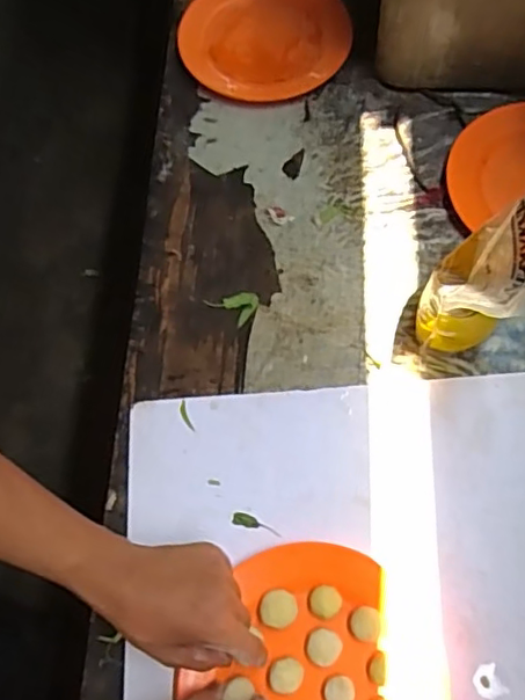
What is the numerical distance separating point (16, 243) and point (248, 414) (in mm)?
1147

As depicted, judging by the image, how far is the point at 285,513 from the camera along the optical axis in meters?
0.64

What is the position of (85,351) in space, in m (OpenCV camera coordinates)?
(-0.397, 0.003, 1.514)

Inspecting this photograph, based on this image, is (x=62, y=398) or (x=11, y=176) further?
(x=11, y=176)

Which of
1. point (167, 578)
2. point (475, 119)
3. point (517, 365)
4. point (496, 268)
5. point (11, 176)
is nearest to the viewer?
point (167, 578)

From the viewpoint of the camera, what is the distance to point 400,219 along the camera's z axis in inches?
29.89

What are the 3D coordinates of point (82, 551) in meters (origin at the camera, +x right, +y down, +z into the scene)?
(-0.130, 0.146, 0.493)

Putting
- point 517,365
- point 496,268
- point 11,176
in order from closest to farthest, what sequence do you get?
point 496,268
point 517,365
point 11,176

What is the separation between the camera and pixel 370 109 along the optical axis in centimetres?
81.8

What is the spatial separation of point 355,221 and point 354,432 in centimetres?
25.0

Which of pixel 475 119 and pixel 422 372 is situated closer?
pixel 422 372

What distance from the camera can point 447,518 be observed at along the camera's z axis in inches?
24.75

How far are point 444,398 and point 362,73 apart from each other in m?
0.44

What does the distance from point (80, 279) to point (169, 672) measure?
1100 mm

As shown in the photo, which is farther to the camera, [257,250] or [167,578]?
[257,250]

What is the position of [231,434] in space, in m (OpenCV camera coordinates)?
(-0.031, 0.083, 0.665)

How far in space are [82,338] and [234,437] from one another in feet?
3.10

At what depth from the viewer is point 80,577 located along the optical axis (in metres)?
0.49

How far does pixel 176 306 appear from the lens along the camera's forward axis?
0.74 m

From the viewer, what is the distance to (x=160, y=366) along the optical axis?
71.1 cm

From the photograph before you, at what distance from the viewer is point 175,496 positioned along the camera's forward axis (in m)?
0.65

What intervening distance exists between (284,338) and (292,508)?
0.18 metres

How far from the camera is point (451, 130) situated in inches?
31.42
